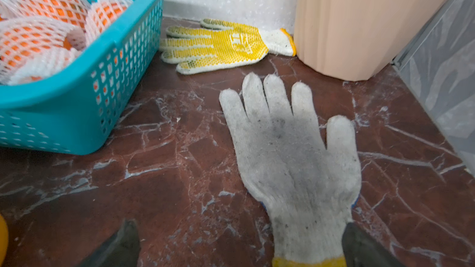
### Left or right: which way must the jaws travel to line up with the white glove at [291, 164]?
right

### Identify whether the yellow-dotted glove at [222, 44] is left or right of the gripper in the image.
left

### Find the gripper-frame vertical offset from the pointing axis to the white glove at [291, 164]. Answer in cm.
4.7 centimetres down

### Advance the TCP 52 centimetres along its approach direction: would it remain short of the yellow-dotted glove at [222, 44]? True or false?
false

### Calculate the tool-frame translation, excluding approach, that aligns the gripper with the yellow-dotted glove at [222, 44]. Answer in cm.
3.0 centimetres to the left and 3.2 centimetres up

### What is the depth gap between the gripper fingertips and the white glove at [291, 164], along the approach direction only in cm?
10.2 centimetres

